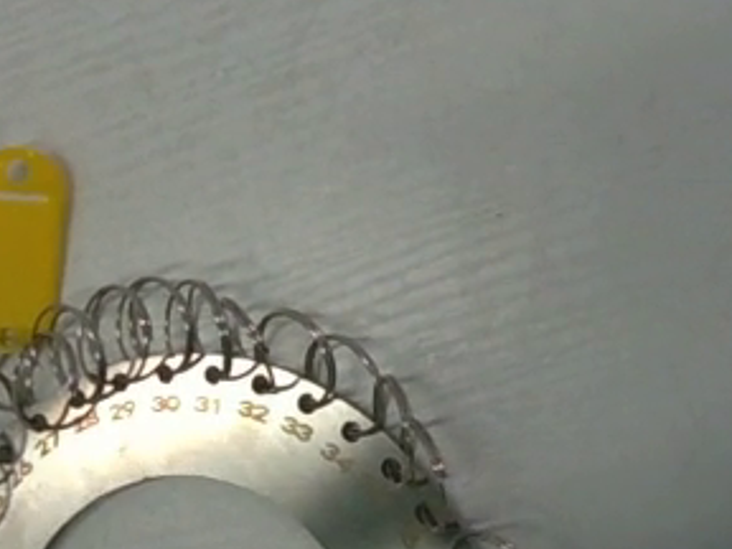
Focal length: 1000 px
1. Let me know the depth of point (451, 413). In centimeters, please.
20.3cm.
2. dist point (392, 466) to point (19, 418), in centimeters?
I get 8.8cm.
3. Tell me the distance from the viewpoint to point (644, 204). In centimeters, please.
About 19.3cm from the camera.
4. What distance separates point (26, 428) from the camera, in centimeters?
Estimated at 22.8cm.
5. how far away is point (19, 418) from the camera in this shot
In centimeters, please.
22.9cm, roughly.
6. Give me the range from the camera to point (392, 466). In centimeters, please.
About 20.5cm from the camera.
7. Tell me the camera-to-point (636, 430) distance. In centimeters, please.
Looks like 19.3cm.
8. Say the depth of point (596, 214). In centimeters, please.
Roughly 19.5cm from the viewpoint.
